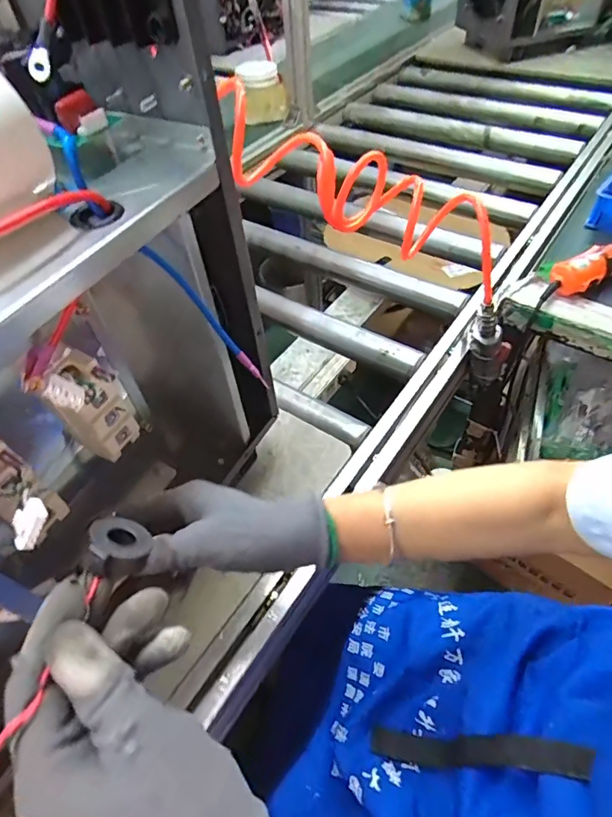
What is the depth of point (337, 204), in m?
0.45
